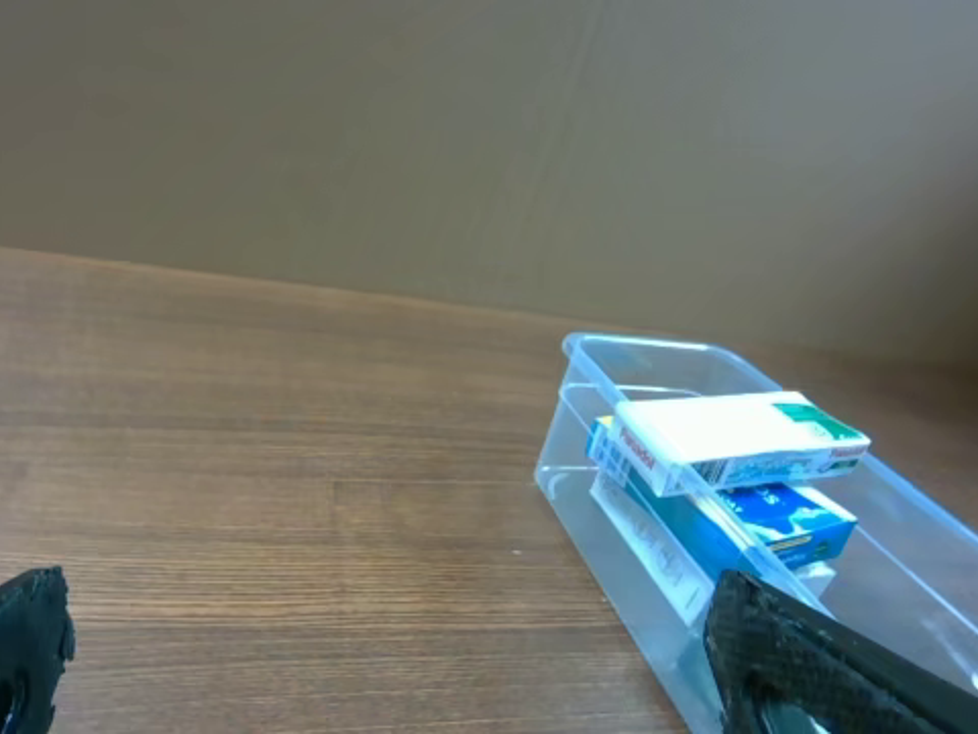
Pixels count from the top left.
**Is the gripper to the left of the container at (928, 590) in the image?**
Yep.

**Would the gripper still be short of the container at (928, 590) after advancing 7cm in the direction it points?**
Yep.

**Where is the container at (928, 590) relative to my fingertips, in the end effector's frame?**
25.1cm to the right, 15.6cm down, 15.9cm forward.

